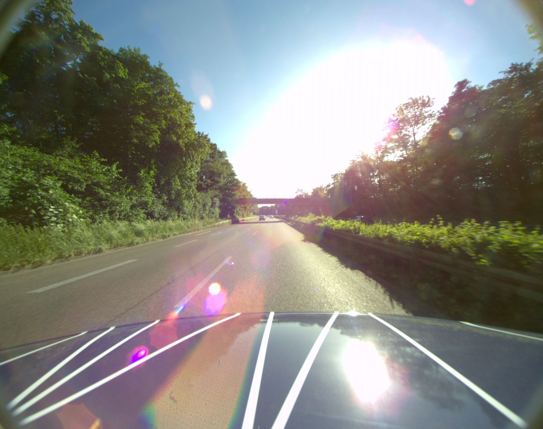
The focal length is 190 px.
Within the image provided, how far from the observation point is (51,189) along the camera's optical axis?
9.51 meters

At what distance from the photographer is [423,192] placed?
2752 centimetres

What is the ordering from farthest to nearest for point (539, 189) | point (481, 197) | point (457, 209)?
1. point (457, 209)
2. point (481, 197)
3. point (539, 189)

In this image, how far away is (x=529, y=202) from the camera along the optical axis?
17441 millimetres

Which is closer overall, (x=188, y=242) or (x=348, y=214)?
(x=188, y=242)

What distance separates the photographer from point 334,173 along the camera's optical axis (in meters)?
70.1

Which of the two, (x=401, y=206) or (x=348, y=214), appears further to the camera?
(x=348, y=214)

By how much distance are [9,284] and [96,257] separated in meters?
3.73

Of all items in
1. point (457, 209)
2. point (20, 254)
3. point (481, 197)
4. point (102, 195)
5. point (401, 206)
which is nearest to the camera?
point (20, 254)

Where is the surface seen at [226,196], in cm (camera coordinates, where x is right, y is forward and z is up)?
(-1187, 4934, 522)

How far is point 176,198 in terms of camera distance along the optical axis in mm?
21908

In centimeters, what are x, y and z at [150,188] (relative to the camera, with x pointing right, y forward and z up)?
(-1065, 1663, 248)

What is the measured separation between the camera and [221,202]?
46336mm

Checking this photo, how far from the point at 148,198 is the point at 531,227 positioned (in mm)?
28800

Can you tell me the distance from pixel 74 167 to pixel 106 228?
198 inches

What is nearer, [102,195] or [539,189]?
[102,195]

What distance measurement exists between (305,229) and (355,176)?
3265 cm

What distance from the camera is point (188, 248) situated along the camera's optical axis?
1017cm

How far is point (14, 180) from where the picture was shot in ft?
27.2

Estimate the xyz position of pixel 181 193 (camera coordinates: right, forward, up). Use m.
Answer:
(-10.73, 22.34, 2.77)

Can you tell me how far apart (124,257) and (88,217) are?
5.65 metres

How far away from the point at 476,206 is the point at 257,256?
2605 centimetres

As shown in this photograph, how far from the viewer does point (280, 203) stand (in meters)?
54.8
